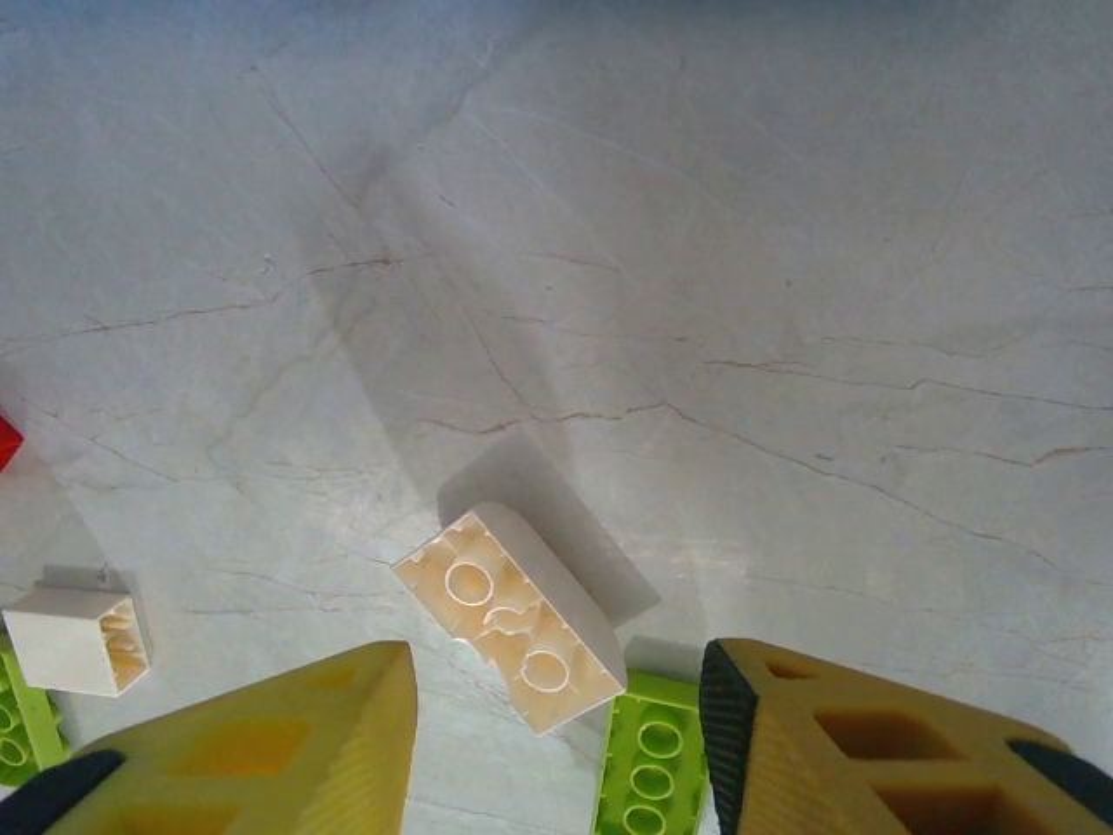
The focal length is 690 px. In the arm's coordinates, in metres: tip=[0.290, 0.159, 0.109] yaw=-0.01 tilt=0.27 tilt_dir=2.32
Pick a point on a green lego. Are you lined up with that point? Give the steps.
Green lego: at (653, 766)
Going straight down, the gripper lands at: (622, 455)
Offset right in the image ≈ 0.011 m
Offset up in the image ≈ -0.093 m
Image right, in the arm's axes = (cos(yaw), sin(yaw)) = (cos(-0.01), sin(-0.01)) = (1.000, -0.010)
Image up, in the arm's axes = (-sin(yaw), cos(yaw)) = (0.010, 1.000)
Move = offset right × image right + offset up × image up = 0.011 × (1.000, -0.010) + (-0.093) × (0.010, 1.000) = (0.010, -0.093) m
New position = tip + move = (0.290, 0.159) + (0.010, -0.093) = (0.300, 0.066) m
Length of the move = √(0.010² + (-0.093)²) = 0.094 m
Lined up (within 0.02 m)? 0.094 ≥ 0.02, so no
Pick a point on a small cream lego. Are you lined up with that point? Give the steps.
Small cream lego: at (75, 635)
Going straight down, the gripper lands at: (622, 455)
Offset right in the image ≈ -0.181 m
Offset up in the image ≈ -0.070 m
Image right, in the arm's axes = (cos(yaw), sin(yaw)) = (cos(-0.01), sin(-0.01)) = (1.000, -0.010)
Image up, in the arm's axes = (-sin(yaw), cos(yaw)) = (0.010, 1.000)
Move = offset right × image right + offset up × image up = -0.181 × (1.000, -0.010) + (-0.070) × (0.010, 1.000) = (-0.182, -0.068) m
New position = tip + move = (0.290, 0.159) + (-0.182, -0.068) = (0.108, 0.091) m
Length of the move = √((-0.182)² + (-0.068)²) = 0.194 m
Lined up (within 0.02 m)? 0.194 ≥ 0.02, so no
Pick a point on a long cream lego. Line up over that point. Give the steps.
Long cream lego: at (508, 613)
Going straight down, the gripper lands at: (622, 455)
Offset right in the image ≈ -0.029 m
Offset up in the image ≈ -0.039 m
Image right, in the arm's axes = (cos(yaw), sin(yaw)) = (cos(-0.01), sin(-0.01)) = (1.000, -0.010)
Image up, in the arm's axes = (-sin(yaw), cos(yaw)) = (0.010, 1.000)
Move = offset right × image right + offset up × image up = -0.029 × (1.000, -0.010) + (-0.039) × (0.010, 1.000) = (-0.029, -0.039) m
New position = tip + move = (0.290, 0.159) + (-0.029, -0.039) = (0.261, 0.120) m
Length of the move = √((-0.029)² + (-0.039)²) = 0.049 m
Lined up before the move (within 0.02 m)? 0.049 ≥ 0.02, so no
